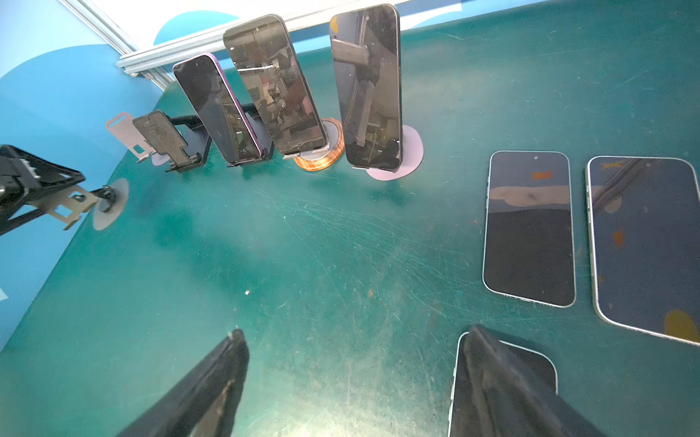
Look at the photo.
In the approach direction, what's the distance between the fingertips and the broader flat phone at 644,246, in centimeters? Reply in plain English. -> Moving straight along its axis, the tool tip reaches the level of the broader flat phone at 644,246 after 10.6 cm.
Measured only along the gripper's pointing direction, how far away from the fingertips is the purple-edged phone at 216,109, in centimeters? Reply in plain English. -> To be level with the purple-edged phone at 216,109, the gripper must still advance 31.8 cm.
Give me the side offset to the broader flat phone at 644,246, measured from the fingertips. Answer in centimeters. Reply in plain English. -> The off-center distance of the broader flat phone at 644,246 from the gripper centerline is 25.1 cm right.
What distance is the wooden disc at 322,160 from the robot's fingertips, in centimeters? Reply in plain English. -> The wooden disc at 322,160 is located 29.3 cm from the end effector's fingertips.
How far to the side of the end effector does the purple-edged phone at 216,109 lie, in centimeters? Reply in plain English. -> To be in line with the purple-edged phone at 216,109, the fingertips should slide 19.5 cm left.
Homework: in the wrist camera image, how far above or below the gripper axis is the purple-edged phone at 216,109, in centimeters? Reply in plain English. -> In the eye-in-hand camera, the up/down gap between the gripper's aim and the purple-edged phone at 216,109 is 3.7 cm up.
